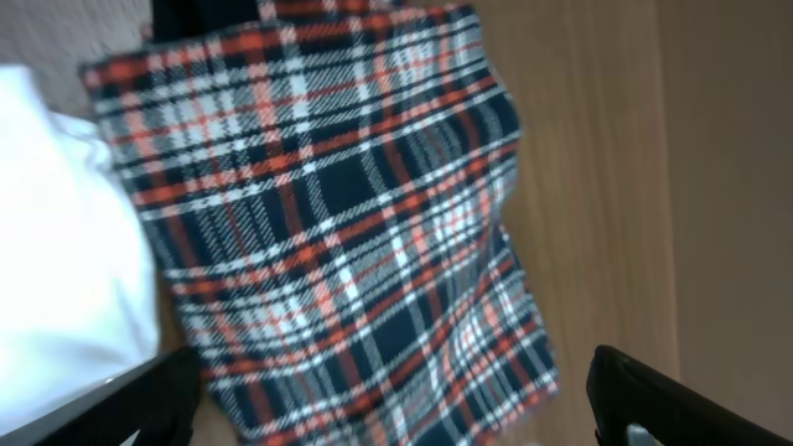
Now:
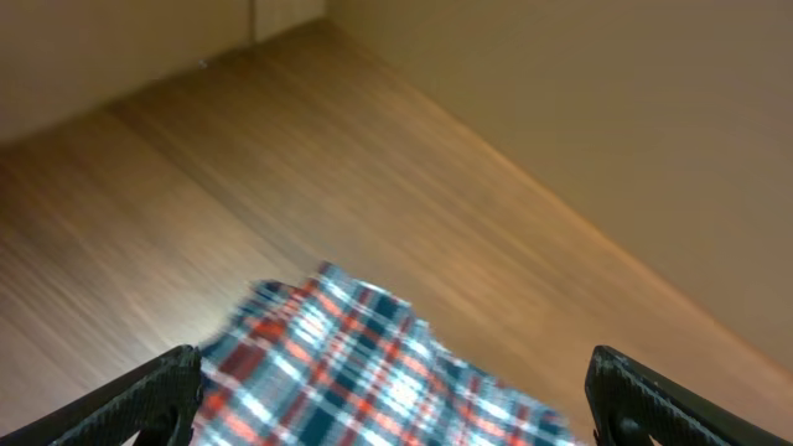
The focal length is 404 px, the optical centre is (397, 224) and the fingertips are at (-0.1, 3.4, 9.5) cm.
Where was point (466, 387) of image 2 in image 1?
[498, 267]
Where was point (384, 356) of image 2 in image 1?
[468, 169]
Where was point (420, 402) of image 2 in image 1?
[462, 246]
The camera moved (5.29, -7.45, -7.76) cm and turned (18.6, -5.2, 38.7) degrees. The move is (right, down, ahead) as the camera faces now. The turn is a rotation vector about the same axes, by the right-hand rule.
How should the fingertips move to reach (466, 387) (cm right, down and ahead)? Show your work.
In image 1: (498, 267)
Lens distortion: small
Without the rotation = (498, 267) rotated by (-18.6, 5.2, -38.7) degrees = (593, 306)
Shift in x = 593 - 466 = 127 px
Pixels from centre = 593 - 397 = 196 px
Depth = (focal length × move right - pixels from centre × move ahead) / shift = (404 × 5.29 - 196 × (-7.76)) / 127 = (2137.16 - (-1520.96)) / 127 = 3658.12 / 127 = 28.8 cm
Right of the camera = (x - centre x) × depth / focal length = (466 - 397) × 28.8 / 404 = 4.9 cm
Down from the camera = (y - centre y) × depth / focal length = (387 - 224) × 28.8 / 404 = 11.6 cm
Offset = (right, down, depth) - fingertips = (4.9, 11.6, 28.8) - (-0.1, 3.4, 9.5) = (5.0, 8.2, 19.3) cm
If I closed now, would that point be between the fingertips? no
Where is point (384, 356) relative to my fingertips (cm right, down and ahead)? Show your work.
In image 1: (468, 169)
Lens distortion: small
Without the rotation = (468, 169) rotated by (-18.6, 5.2, -38.7) degrees = (495, 247)
Shift in x = 495 - 384 = 111 px
Pixels from centre = 495 - 397 = 98 px
Depth = (focal length × move right - pixels from centre × move ahead) / shift = (404 × 5.29 - 98 × (-7.76)) / 111 = (2137.16 - (-760.48)) / 111 = 2897.64 / 111 = 26.1 cm
Right of the camera = (x - centre x) × depth / focal length = (384 - 397) × 26.1 / 404 = -0.8 cm
Down from the camera = (y - centre y) × depth / focal length = (356 - 224) × 26.1 / 404 = 8.5 cm
Offset = (right, down, depth) - fingertips = (-0.8, 8.5, 26.1) - (-0.1, 3.4, 9.5) = (-0.7, 5.1, 16.6) cm
If I closed now, would that point be between the fingertips? no
